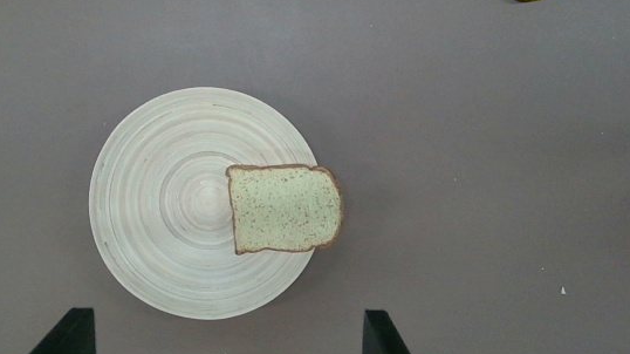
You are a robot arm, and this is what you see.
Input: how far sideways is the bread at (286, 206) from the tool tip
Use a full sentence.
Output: Seen from the wrist camera, the bread at (286, 206) is offset from the fingertips by 4.2 centimeters to the right.
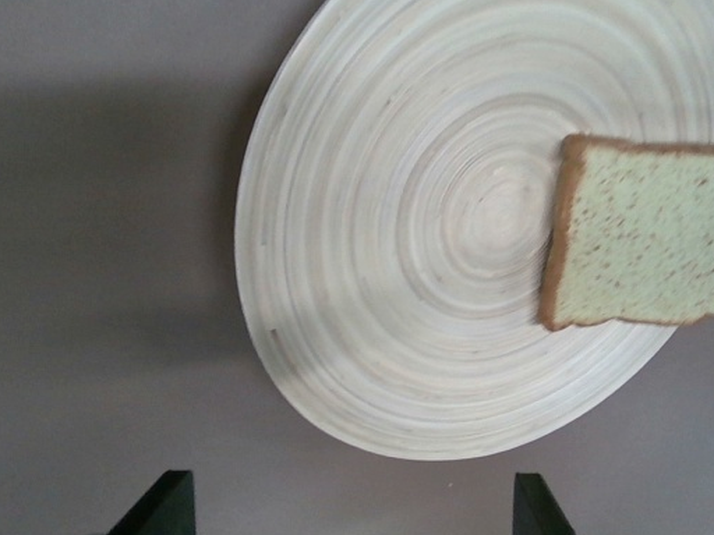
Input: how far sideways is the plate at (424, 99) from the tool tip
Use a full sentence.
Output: Seen from the wrist camera, the plate at (424, 99) is offset from the fingertips by 2.6 centimeters to the right.
